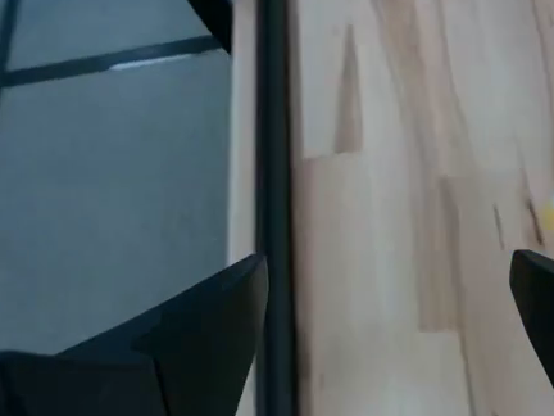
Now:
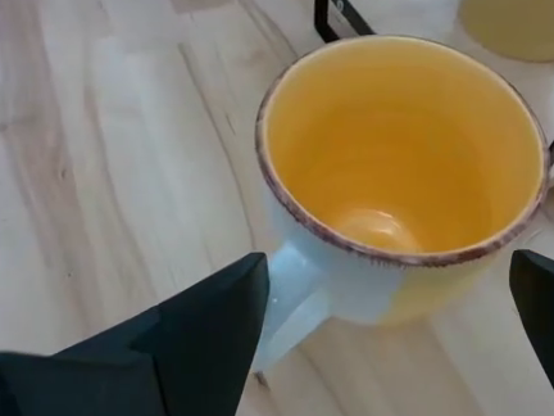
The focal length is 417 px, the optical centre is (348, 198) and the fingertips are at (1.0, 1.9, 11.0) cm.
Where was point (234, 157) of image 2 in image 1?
[551, 66]
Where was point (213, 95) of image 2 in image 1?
out of view
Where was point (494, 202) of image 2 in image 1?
out of view
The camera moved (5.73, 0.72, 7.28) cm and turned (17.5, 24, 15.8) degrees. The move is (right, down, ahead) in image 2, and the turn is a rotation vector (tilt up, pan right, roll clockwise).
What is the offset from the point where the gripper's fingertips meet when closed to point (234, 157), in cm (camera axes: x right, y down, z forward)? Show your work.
Same point in image 1: (551, 66)
Lens distortion: small
Corrected for the turn = (551, 66) rotated by (-17.5, -24, -15.8) degrees = (338, 183)
Shift in x = 338 - 234 = 104 px
Pixels from centre = 338 - 348 = -10 px
Depth = (focal length * move right - pixels from centre * move ahead) / shift = (417 * 5.73 - (-10) * 7.28) / 104 = (2389.41 - (-72.8)) / 104 = 2462.21 / 104 = 23.7 cm
Right of the camera = (x - centre x) * depth / focal length = (234 - 348) * 23.7 / 417 = -6.5 cm
Down from the camera = (y - centre y) * depth / focal length = (157 - 198) * 23.7 / 417 = -2.3 cm
From the fingertips = (right, down, depth) - fingertips = (-6.5, -2.3, 23.7) - (1.0, 1.9, 11.0) = (-7.5, -4.2, 12.7) cm
Would closing now pinch that exact spot? no
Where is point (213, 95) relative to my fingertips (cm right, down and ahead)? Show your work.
Same point in image 1: out of view, so can't triangulate
Depth: about 25.8 cm
Right of the camera = (x - centre x) * depth / focal length = (213 - 348) * 25.8 / 417 = -8.4 cm
Down from the camera = (y - centre y) * depth / focal length = (95 - 198) * 25.8 / 417 = -6.4 cm
From the fingertips = (right, down, depth) - fingertips = (-8.4, -6.4, 25.8) - (1.0, 1.9, 11.0) = (-9.4, -8.3, 14.8) cm
Would closing now pinch that exact spot? no
